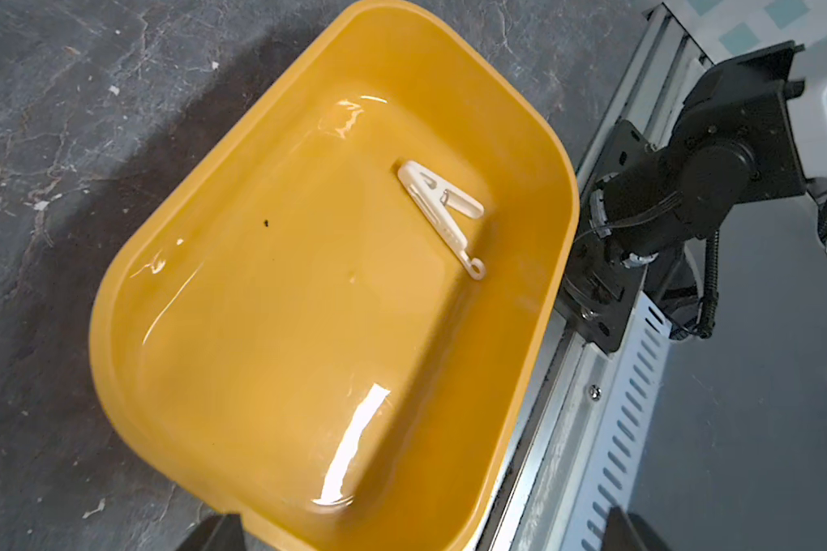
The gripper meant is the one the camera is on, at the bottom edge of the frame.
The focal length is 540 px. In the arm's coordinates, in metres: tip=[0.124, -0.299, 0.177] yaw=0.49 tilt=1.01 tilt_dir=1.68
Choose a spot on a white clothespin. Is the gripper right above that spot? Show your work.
White clothespin: pixel (439, 215)
Spot straight below the gripper: (259, 533)
Offset right in the picture ≈ 0.102 m
Offset up in the picture ≈ 0.155 m
Picture right, in the arm's axes = (cos(yaw), sin(yaw)) = (cos(0.49), sin(0.49)) = (0.882, 0.471)
Picture up, in the arm's axes = (-sin(yaw), cos(yaw)) = (-0.471, 0.882)
Move = offset right × picture right + offset up × picture up = 0.102 × (0.882, 0.471) + 0.155 × (-0.471, 0.882) = (0.017, 0.185) m
Goal = tip + move = (0.124, -0.299) + (0.017, 0.185) = (0.141, -0.114) m
Distance to move = √(0.017² + 0.185²) = 0.186 m
Lined up (within 0.02 m)? 0.186 ≥ 0.02, so no
